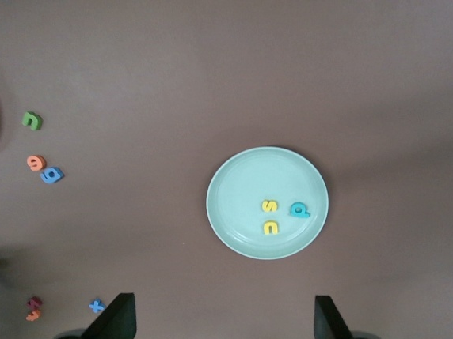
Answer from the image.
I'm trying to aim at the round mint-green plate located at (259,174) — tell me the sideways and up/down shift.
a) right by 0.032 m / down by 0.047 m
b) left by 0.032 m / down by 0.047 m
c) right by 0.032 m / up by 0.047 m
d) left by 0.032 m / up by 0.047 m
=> c
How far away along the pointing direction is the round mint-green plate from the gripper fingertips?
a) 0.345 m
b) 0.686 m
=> a
